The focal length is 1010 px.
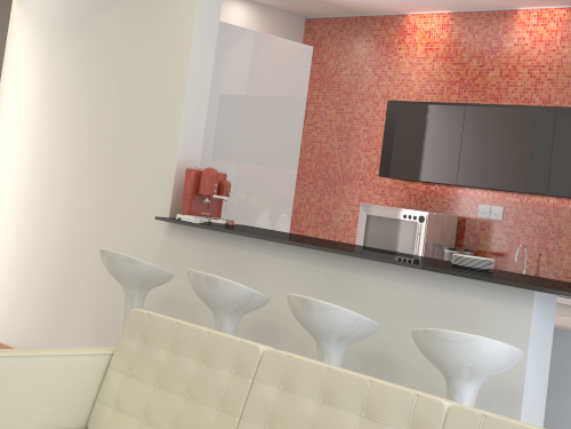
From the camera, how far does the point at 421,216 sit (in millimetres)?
8155

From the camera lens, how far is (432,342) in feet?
13.5

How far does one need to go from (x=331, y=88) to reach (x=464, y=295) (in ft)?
16.9

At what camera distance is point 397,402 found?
3.14 m

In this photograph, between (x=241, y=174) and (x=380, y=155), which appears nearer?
(x=241, y=174)

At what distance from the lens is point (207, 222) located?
5959 mm

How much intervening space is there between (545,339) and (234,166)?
112 inches

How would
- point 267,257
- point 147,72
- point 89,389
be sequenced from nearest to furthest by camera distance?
point 89,389 < point 267,257 < point 147,72

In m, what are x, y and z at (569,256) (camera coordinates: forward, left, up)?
(7.77, -2.14, -0.31)

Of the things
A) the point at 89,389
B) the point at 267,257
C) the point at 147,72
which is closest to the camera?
the point at 89,389

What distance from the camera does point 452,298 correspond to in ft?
15.5

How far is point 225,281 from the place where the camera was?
504 centimetres

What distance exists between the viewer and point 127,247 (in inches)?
256

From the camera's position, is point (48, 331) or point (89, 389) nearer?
point (89, 389)

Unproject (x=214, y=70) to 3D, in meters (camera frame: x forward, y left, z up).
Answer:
(6.58, 0.47, 0.94)

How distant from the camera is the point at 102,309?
261 inches

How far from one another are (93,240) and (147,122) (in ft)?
3.00

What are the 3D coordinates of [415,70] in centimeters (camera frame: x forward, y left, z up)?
(891, -115, 127)

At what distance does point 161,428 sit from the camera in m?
3.76

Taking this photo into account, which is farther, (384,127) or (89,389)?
(384,127)

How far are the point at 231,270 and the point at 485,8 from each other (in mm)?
3853

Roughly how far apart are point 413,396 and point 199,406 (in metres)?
0.90

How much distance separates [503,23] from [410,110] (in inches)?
41.1
